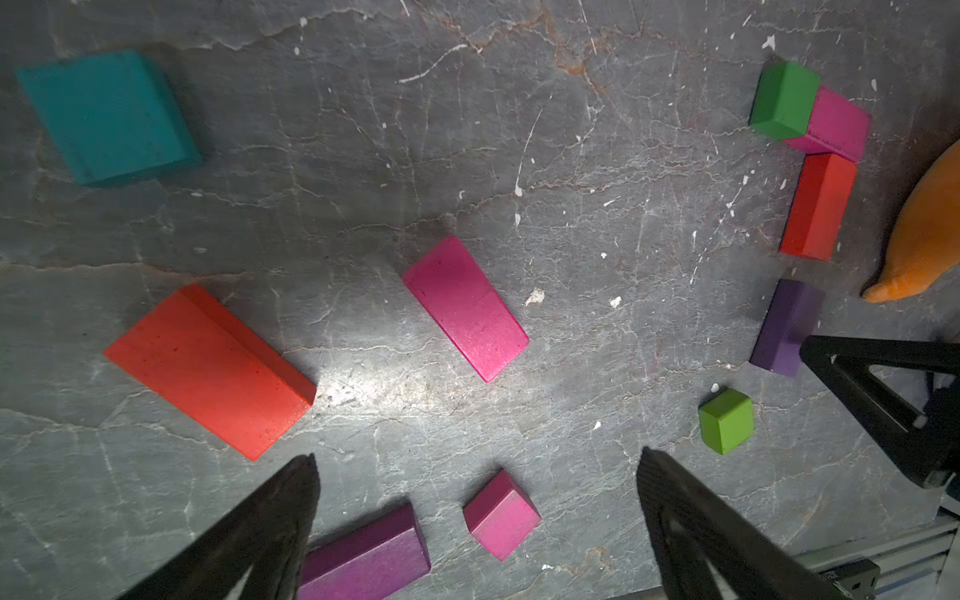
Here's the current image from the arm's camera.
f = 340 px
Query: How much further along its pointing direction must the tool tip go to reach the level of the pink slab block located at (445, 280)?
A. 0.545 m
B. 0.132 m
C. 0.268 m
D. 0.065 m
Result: D.
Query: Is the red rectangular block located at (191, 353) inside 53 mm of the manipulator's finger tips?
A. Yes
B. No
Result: B.
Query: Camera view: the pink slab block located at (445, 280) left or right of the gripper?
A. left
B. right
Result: A.
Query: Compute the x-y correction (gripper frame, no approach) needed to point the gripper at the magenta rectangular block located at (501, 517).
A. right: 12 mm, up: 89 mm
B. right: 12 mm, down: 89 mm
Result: B.
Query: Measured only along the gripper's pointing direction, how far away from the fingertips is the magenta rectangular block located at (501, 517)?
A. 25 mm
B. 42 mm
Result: B.
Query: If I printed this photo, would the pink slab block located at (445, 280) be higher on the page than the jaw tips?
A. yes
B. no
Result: A.
